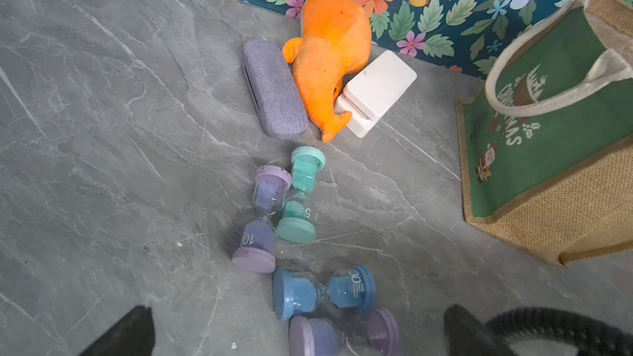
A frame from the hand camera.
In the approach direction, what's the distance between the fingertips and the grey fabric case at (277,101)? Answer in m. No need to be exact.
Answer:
approximately 0.31 metres
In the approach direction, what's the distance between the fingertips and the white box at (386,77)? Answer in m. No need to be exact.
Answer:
approximately 0.39 metres
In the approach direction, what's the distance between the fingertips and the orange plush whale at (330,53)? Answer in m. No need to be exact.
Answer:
approximately 0.37 metres
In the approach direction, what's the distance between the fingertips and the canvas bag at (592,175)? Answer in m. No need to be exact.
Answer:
approximately 0.21 metres
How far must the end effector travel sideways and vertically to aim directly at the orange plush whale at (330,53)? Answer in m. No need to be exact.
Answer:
right by 0.04 metres, then up by 0.01 metres
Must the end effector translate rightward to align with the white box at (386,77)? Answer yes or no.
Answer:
yes
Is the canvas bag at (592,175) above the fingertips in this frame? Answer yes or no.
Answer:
yes
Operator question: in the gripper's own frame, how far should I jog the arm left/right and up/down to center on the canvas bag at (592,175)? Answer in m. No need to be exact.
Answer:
right by 0.31 metres, then down by 0.08 metres
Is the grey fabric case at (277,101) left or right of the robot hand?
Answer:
left
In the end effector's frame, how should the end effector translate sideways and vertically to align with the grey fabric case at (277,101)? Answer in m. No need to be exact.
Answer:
left by 0.03 metres, then down by 0.03 metres
